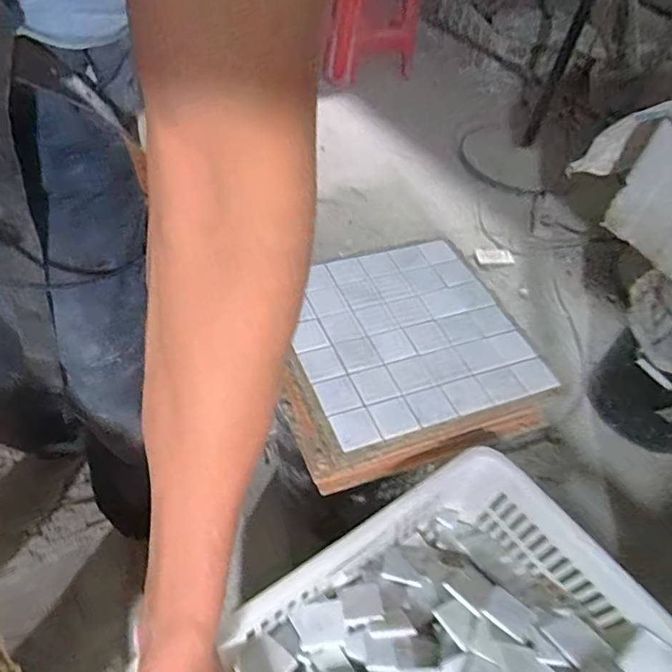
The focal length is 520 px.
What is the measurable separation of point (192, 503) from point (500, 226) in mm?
1480

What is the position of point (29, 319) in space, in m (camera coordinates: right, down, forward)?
(-0.274, -0.014, 0.452)

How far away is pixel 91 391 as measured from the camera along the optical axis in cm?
50.7

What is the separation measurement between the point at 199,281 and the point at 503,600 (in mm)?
528

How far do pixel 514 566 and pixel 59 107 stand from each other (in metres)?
0.665

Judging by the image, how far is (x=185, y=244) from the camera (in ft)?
0.760

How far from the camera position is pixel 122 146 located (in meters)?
0.430

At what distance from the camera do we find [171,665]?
25.7 centimetres

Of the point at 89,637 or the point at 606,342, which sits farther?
the point at 606,342

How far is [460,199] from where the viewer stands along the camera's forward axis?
1704 mm

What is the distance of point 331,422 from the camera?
58.3 cm

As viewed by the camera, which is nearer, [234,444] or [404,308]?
[234,444]

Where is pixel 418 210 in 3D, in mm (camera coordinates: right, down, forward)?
(257, -384, 1714)

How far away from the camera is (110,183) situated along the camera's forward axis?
437 millimetres

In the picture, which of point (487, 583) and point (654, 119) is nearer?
point (487, 583)

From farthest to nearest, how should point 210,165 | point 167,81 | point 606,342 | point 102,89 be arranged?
point 606,342 > point 102,89 > point 210,165 > point 167,81

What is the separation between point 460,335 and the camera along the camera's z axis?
27.60 inches

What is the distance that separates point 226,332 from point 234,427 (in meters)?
0.047

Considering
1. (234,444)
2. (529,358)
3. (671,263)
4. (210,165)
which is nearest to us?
(210,165)

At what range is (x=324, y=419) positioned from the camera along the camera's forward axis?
0.583 m

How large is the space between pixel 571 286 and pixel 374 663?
3.771ft

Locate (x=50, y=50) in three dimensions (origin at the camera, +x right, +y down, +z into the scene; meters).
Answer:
(-0.191, -0.186, 0.360)

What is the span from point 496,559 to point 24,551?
780mm
